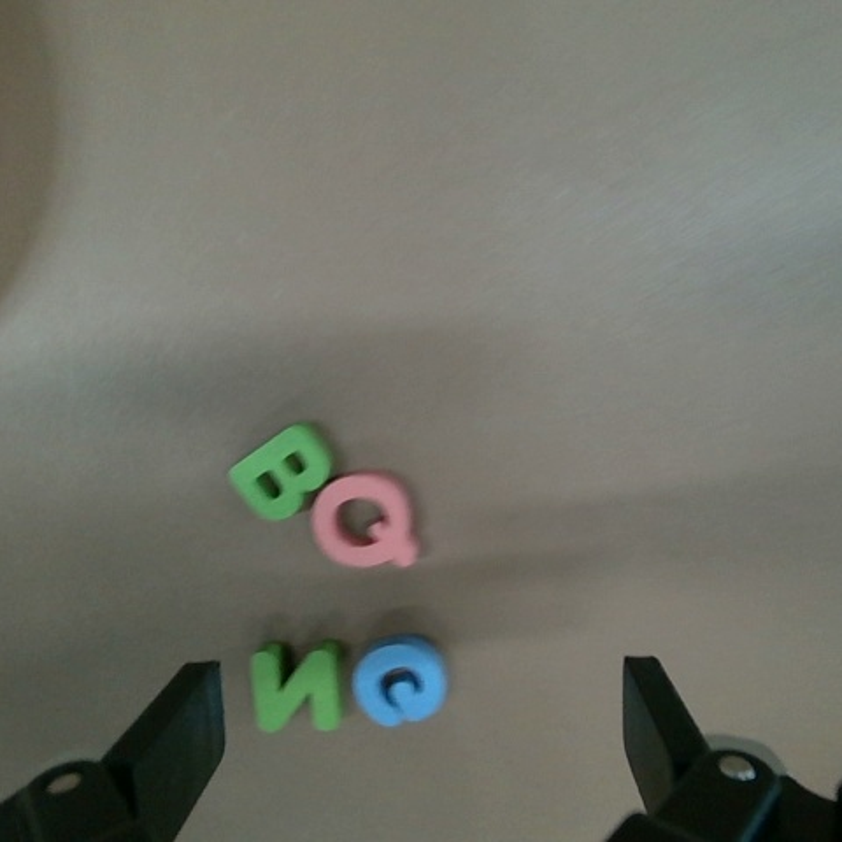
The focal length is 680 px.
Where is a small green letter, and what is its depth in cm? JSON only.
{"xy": [281, 693], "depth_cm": 23.8}
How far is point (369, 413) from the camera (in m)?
0.228
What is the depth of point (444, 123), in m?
0.213
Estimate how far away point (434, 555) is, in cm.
23.7
